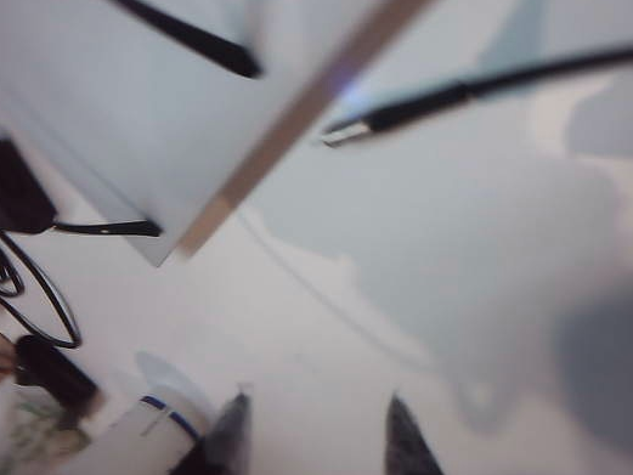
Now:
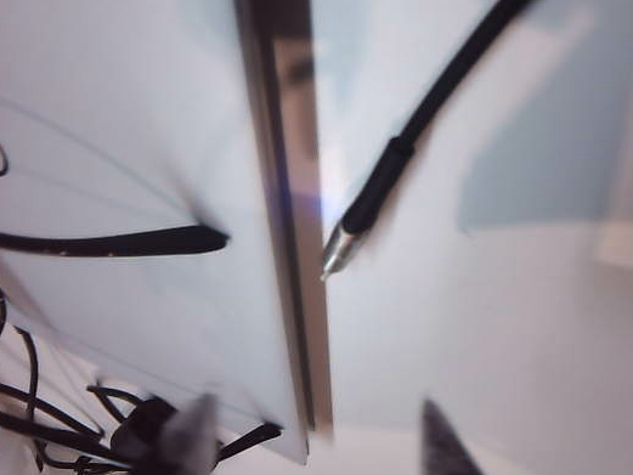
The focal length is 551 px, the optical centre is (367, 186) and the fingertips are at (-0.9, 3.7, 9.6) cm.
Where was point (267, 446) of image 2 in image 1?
[131, 240]
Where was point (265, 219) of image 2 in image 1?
[302, 80]
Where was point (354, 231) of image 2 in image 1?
[374, 128]
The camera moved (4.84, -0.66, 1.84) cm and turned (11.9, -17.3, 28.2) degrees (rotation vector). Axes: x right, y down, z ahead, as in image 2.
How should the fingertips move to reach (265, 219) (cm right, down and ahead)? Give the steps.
Same point in image 1: (302, 80)
Lens distortion: small
Corrected for the turn = (302, 80) rotated by (-11.9, 17.3, -28.2) degrees = (449, 194)
Shift in x = 449 - 265 = 184 px
Pixels from centre = 449 - 367 = 82 px
Depth = (focal length * move right - pixels from centre * move ahead) / shift = (551 * 4.84 - 82 * 1.84) / 184 = (2666.84 - 150.88) / 184 = 2515.96 / 184 = 13.7 cm
Right of the camera = (x - centre x) * depth / focal length = (265 - 367) * 13.7 / 551 = -2.5 cm
Down from the camera = (y - centre y) * depth / focal length = (219 - 186) * 13.7 / 551 = 0.8 cm
From the fingertips = (right, down, depth) - fingertips = (-2.5, 0.8, 13.7) - (-0.9, 3.7, 9.6) = (-1.6, -2.9, 4.1) cm
Is that point where the fingertips would close? no
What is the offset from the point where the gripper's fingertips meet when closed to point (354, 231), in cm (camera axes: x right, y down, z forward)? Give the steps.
Same point in image 1: (374, 128)
Lens distortion: small
Corrected for the turn = (374, 128) rotated by (-11.9, 17.3, -28.2) degrees = (538, 201)
Shift in x = 538 - 354 = 184 px
Pixels from centre = 538 - 367 = 171 px
Depth = (focal length * move right - pixels from centre * move ahead) / shift = (551 * 4.84 - 171 * 1.84) / 184 = (2666.84 - 314.64) / 184 = 2352.2 / 184 = 12.8 cm
Right of the camera = (x - centre x) * depth / focal length = (354 - 367) * 12.8 / 551 = -0.3 cm
Down from the camera = (y - centre y) * depth / focal length = (231 - 186) * 12.8 / 551 = 1.0 cm
From the fingertips = (right, down, depth) - fingertips = (-0.3, 1.0, 12.8) - (-0.9, 3.7, 9.6) = (0.6, -2.7, 3.2) cm
Is that point where the fingertips would close? no
